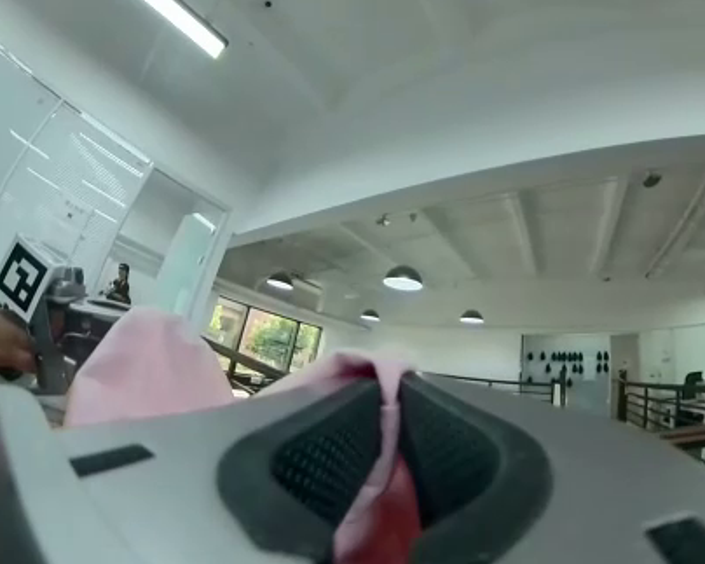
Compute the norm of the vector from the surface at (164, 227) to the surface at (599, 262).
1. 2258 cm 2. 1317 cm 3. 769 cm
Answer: 3
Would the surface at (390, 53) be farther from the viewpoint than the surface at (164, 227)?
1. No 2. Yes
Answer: 1
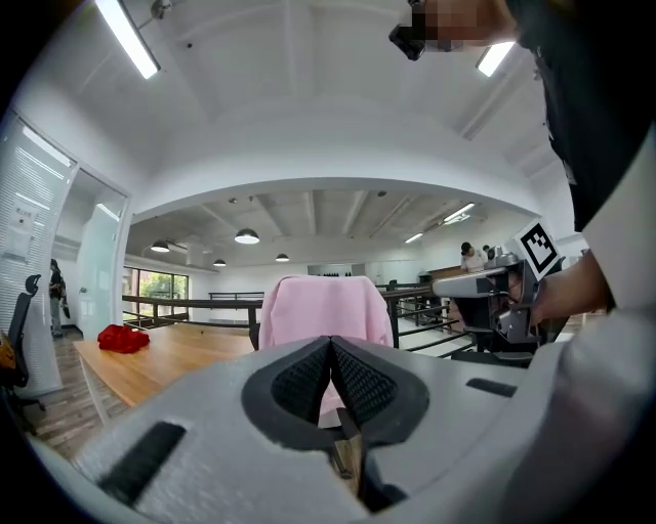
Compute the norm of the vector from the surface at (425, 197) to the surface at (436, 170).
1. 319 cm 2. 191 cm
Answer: 1
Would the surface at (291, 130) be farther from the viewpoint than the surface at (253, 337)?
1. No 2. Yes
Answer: 2
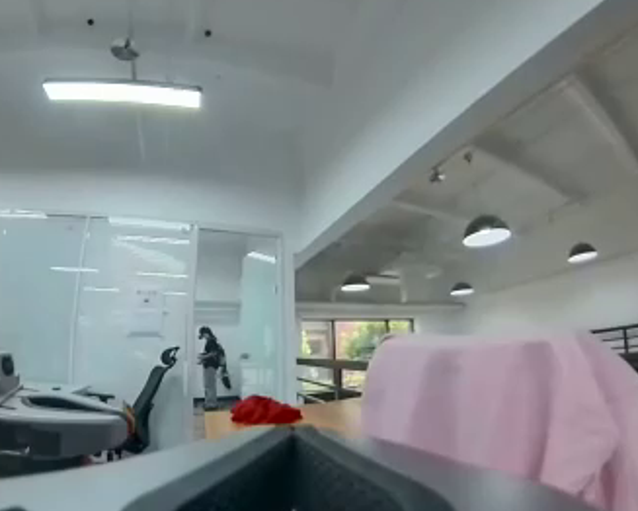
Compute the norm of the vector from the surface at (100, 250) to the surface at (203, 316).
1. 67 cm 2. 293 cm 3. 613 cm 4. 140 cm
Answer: 4
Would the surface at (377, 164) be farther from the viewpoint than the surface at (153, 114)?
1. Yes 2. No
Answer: 2
